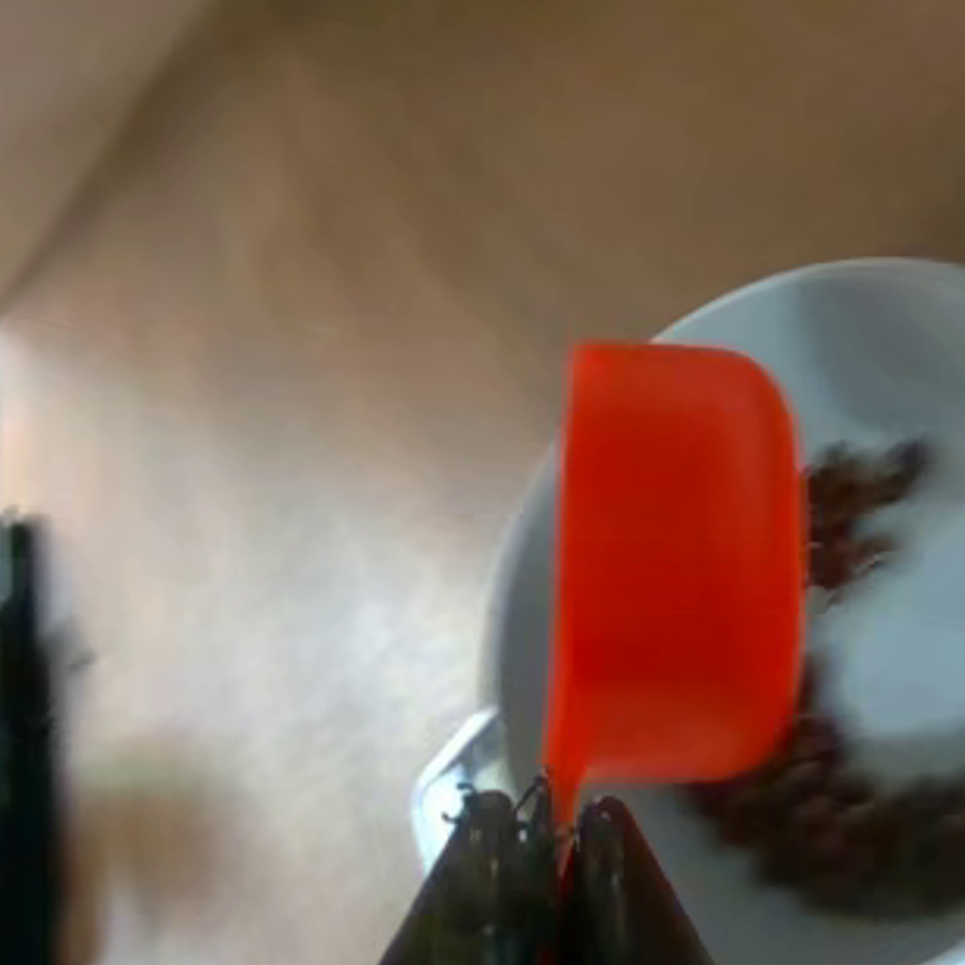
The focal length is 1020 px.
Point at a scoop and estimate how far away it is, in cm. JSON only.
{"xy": [681, 480], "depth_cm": 9.5}
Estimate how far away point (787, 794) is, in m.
0.188
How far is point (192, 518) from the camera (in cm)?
49.4
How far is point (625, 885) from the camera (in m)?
0.073
